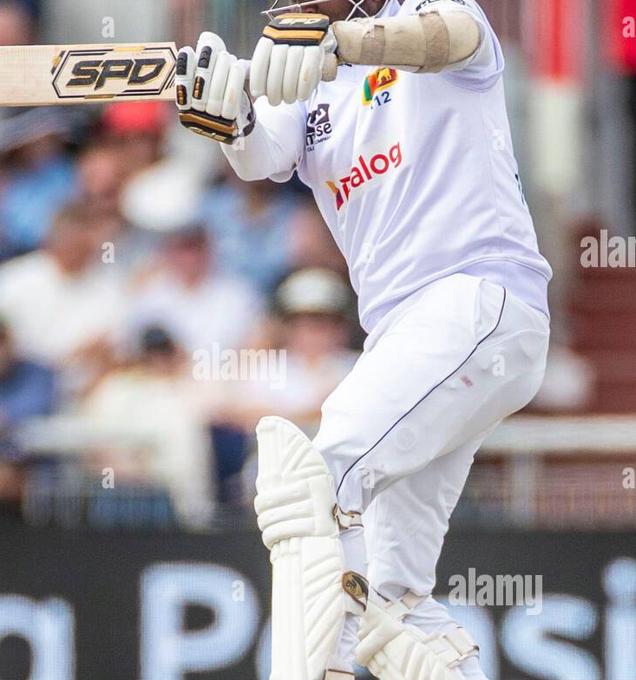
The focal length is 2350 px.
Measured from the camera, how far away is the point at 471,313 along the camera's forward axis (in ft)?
20.7

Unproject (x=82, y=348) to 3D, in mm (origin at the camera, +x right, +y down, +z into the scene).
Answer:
(-1163, 40, 11580)

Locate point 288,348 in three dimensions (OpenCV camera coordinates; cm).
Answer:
(-14, 4, 1112)

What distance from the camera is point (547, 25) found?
12.9 meters

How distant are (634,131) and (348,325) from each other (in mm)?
2730

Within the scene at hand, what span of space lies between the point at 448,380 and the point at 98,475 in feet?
15.5

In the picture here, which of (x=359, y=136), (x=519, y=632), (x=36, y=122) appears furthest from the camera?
(x=36, y=122)

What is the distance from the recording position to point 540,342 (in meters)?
6.48

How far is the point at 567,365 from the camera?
497 inches

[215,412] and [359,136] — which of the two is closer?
[359,136]

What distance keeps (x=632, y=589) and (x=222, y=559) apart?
1822 mm

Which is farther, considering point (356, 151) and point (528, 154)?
point (528, 154)

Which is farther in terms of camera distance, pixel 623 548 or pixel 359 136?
pixel 623 548

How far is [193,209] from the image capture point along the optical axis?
473 inches

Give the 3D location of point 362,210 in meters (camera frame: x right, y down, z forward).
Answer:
(0.12, -0.36, 6.56)

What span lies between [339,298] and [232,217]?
1038 mm

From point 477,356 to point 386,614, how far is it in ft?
2.62

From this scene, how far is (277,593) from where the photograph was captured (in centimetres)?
618

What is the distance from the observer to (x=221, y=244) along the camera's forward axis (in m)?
11.9

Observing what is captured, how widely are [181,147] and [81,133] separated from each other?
1.82 feet

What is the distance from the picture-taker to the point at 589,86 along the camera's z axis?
1333 cm

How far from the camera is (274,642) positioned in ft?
20.3

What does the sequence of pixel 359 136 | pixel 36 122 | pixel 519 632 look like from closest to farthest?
pixel 359 136 < pixel 519 632 < pixel 36 122
